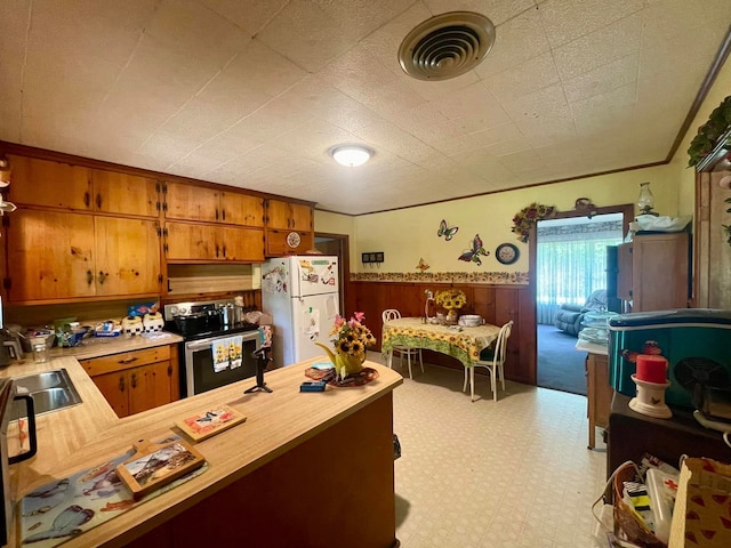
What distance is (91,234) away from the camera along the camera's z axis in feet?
8.44

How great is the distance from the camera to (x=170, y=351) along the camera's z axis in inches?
107

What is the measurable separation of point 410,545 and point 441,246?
3453 millimetres

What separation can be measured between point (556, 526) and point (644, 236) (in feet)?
6.48

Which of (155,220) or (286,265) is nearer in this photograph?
(155,220)

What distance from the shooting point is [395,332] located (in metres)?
3.74

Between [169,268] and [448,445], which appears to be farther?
[169,268]

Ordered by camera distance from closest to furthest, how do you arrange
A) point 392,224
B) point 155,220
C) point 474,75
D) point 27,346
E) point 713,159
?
point 713,159 < point 474,75 < point 27,346 < point 155,220 < point 392,224

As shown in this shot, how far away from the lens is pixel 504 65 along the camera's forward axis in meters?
1.42

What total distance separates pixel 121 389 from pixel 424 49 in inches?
122

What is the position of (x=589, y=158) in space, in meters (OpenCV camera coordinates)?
(2.00, -1.03, 2.71)

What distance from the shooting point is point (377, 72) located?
1.45 m

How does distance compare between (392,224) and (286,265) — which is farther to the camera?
(392,224)

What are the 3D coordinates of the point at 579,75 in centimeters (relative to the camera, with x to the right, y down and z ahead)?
(106, -98, 151)

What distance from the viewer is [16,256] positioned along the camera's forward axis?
2.24 metres

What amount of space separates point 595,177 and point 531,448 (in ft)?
9.13

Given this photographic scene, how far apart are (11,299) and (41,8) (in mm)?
2163

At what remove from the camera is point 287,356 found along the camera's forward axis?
365 cm

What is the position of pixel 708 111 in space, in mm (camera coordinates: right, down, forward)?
(1914, -907, 1692)

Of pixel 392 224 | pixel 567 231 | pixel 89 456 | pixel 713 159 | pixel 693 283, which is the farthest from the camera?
pixel 567 231

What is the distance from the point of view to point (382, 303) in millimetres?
5020

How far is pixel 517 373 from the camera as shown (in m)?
3.77

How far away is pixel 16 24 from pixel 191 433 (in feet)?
5.39
